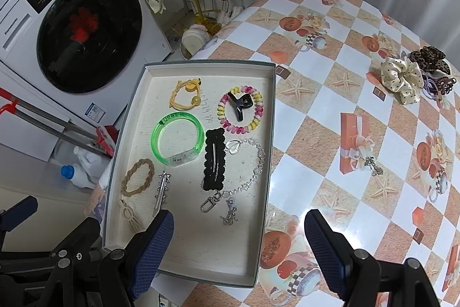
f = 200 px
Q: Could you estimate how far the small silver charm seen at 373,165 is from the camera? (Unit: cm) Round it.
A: 25 cm
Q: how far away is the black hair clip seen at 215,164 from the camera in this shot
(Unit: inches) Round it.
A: 10 in
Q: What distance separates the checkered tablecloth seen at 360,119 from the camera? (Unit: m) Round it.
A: 0.27 m
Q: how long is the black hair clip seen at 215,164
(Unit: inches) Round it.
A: 3 in
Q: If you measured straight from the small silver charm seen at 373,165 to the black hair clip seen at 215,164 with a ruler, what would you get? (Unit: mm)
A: 228 mm
